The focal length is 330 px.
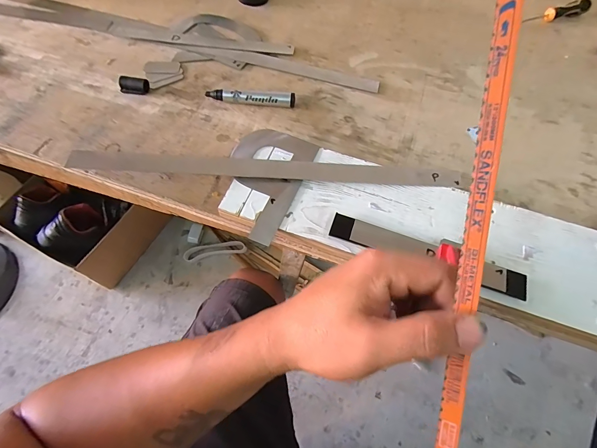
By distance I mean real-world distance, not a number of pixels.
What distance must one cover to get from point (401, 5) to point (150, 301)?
1019mm

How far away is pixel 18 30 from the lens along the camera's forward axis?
18.75 inches

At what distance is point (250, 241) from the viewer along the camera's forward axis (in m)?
1.142

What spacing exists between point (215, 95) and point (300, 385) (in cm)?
83.5

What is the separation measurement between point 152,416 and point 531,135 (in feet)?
1.765

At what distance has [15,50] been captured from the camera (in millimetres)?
460

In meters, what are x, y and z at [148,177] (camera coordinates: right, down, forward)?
(-0.175, -0.054, 0.382)

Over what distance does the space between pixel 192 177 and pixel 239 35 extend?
0.263 meters

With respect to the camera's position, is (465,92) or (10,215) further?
(10,215)

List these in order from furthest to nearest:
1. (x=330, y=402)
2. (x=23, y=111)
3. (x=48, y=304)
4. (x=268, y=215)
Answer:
(x=48, y=304) → (x=330, y=402) → (x=23, y=111) → (x=268, y=215)

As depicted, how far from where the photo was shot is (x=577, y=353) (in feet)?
3.266

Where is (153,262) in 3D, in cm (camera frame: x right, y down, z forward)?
(-48.8, 13.0, 110.8)

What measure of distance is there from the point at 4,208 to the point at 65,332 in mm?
405

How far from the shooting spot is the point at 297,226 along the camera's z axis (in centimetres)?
34.6

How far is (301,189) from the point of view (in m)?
0.367

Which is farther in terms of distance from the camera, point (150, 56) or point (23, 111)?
point (150, 56)

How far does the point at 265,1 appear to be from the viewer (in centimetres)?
55.2

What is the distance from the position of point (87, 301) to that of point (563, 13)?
54.39 inches

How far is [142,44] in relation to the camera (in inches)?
19.13

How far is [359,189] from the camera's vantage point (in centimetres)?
36.9

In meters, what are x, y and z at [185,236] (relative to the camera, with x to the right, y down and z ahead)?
(-0.395, 0.043, 1.149)

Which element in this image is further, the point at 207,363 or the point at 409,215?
the point at 409,215

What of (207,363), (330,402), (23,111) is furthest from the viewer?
(330,402)
